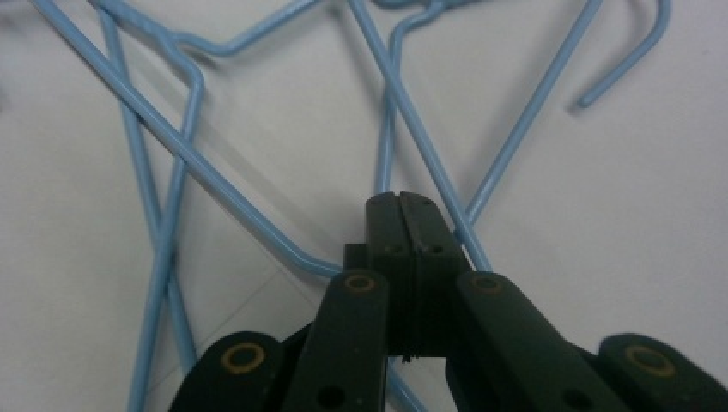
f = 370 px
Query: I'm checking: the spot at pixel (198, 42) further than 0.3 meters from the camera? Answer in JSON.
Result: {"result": false}
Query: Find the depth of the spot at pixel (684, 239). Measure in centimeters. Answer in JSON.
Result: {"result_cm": 13.2}
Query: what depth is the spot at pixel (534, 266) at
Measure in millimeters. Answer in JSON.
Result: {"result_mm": 128}
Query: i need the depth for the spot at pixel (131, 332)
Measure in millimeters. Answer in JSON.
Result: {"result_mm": 120}
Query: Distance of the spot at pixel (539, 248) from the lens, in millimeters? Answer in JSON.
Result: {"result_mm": 129}
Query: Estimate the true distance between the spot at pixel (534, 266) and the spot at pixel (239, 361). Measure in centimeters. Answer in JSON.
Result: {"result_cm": 10.6}
